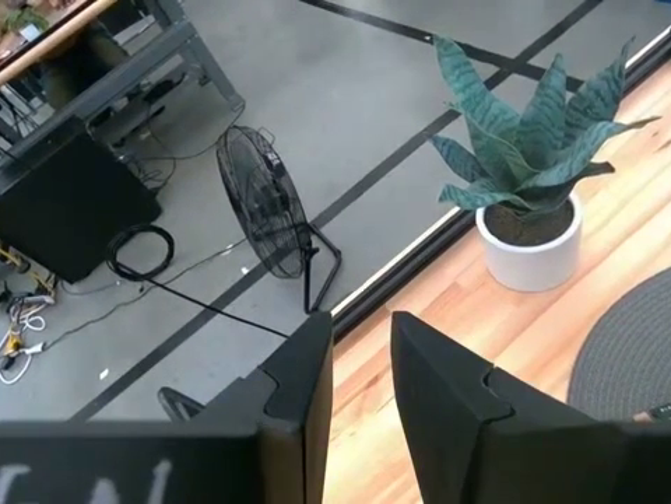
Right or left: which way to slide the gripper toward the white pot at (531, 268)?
Right.
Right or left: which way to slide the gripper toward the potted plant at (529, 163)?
Right.
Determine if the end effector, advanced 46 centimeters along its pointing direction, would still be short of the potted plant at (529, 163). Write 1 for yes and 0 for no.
0
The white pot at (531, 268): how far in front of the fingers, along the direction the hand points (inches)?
12.1 inches.
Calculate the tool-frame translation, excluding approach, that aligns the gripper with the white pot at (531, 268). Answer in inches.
Right by 7.5 inches and down by 4.1 inches.
